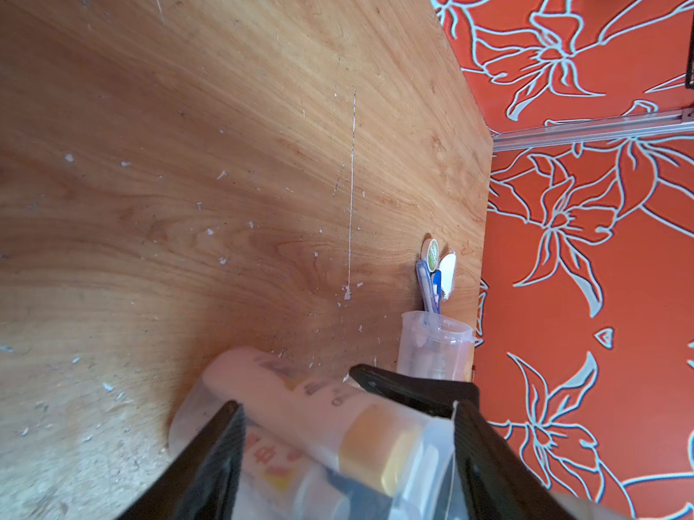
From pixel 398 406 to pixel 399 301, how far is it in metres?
0.239

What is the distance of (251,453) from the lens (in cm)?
12.9

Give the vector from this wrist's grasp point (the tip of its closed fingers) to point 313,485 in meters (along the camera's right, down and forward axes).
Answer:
(-0.015, 0.032, 0.017)

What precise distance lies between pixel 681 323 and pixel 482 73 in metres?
0.608

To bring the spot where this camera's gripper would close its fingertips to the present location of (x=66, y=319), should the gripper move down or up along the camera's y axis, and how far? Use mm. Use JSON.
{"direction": "up", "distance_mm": 25}

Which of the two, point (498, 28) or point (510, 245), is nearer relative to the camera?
point (498, 28)

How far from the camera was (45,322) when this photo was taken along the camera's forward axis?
0.118m

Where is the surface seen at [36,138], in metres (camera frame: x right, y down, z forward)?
(-0.117, -0.043, 0.112)

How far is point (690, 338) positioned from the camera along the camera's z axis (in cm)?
55.6

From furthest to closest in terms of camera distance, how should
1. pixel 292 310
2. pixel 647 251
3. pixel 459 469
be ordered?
1. pixel 647 251
2. pixel 292 310
3. pixel 459 469

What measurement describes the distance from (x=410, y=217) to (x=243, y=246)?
9.60 inches

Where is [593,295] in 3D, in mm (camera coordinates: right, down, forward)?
(557, 75, 648)

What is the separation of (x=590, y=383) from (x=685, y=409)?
0.146 m

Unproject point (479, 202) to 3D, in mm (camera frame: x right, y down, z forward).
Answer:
(304, -124, 655)

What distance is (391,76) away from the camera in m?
0.313

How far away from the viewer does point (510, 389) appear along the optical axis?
0.729m

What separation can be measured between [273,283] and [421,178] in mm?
270

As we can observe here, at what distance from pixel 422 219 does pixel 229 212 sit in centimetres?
29.2

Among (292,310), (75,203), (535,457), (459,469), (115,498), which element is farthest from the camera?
(535,457)

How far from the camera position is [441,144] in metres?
0.444

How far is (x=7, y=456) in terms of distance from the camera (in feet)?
0.374

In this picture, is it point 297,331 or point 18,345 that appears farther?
point 297,331

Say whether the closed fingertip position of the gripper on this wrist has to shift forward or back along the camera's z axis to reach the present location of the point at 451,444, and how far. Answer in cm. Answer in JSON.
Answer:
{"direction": "forward", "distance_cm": 3.8}

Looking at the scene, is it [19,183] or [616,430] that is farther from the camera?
[616,430]

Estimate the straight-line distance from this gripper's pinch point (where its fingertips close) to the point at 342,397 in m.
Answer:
0.038

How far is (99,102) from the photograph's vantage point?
0.410ft

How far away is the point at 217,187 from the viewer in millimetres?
169
